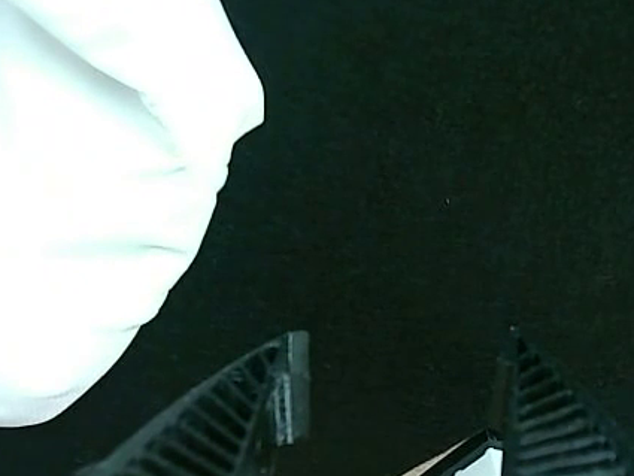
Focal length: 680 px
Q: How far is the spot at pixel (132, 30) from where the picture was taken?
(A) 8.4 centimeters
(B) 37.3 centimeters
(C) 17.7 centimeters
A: (C)
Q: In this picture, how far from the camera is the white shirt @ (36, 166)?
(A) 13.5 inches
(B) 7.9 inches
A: (B)
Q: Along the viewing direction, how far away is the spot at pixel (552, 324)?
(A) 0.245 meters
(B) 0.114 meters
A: (A)
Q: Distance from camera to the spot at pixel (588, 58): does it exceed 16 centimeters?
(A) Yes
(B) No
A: (A)
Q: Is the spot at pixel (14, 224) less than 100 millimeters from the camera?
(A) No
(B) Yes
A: (A)
